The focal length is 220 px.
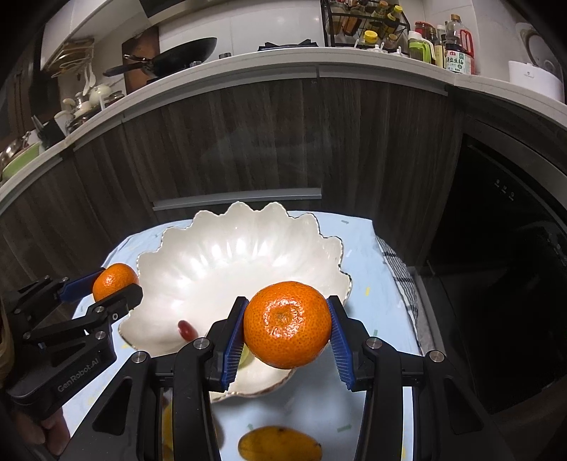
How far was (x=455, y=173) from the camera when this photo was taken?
0.459 metres

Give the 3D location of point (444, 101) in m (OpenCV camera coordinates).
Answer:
(0.418, -0.378, 0.368)

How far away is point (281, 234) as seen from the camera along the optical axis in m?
0.320

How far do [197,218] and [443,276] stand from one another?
0.711 m

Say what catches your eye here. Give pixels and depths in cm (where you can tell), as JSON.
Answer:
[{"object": "red fruit", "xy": [187, 329], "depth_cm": 23.1}, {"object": "mango", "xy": [279, 445]}]

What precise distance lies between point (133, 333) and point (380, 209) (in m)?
0.672

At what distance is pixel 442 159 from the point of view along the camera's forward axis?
1.572 feet

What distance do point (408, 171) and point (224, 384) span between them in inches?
25.51

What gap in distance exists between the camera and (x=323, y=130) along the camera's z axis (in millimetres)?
488

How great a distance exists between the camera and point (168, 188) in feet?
2.049

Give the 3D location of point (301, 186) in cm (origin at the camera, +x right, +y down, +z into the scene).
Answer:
(4.2, -16.4, 60.1)

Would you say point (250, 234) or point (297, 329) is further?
point (250, 234)

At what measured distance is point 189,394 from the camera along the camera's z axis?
0.156ft

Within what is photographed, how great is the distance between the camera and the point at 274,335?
0.087 meters

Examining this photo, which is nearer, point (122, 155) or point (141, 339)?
point (141, 339)

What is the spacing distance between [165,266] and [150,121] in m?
0.475

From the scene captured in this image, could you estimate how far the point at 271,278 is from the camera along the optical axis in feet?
1.000

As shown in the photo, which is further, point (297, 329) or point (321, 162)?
point (321, 162)
